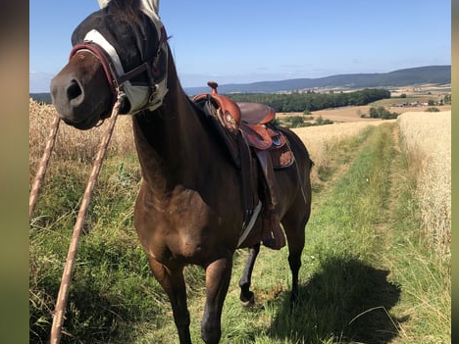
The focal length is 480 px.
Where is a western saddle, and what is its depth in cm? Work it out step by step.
Pixel: (247, 152)
Edge pixels: (216, 83), (280, 248)
Span in the image = √((280 - 216)² + (248 - 83)²) = 177 px
Actual span ≈ 98.9 cm
Depth = focal length · actual span / span in the image = 480 · 98.9 / 177 = 268.2 cm
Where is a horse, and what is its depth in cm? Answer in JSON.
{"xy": [174, 159], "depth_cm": 205.1}
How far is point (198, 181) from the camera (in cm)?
215.2
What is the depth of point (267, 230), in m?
2.786
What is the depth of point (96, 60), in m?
1.564
